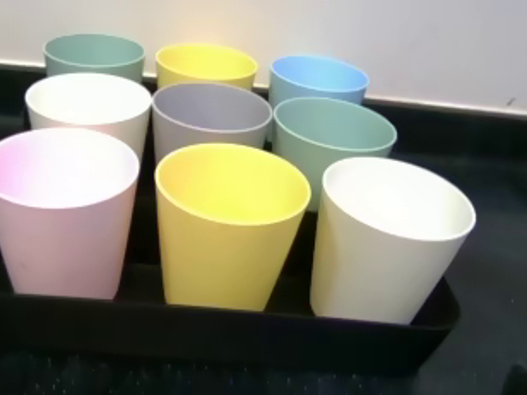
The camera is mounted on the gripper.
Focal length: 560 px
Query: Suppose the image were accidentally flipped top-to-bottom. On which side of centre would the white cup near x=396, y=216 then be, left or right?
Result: Right.
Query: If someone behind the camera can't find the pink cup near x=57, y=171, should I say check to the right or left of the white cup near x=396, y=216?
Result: Left.
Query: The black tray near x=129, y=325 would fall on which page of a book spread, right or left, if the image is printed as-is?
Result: Left.
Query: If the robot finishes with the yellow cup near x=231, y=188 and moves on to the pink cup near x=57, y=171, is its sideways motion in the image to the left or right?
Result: Left.
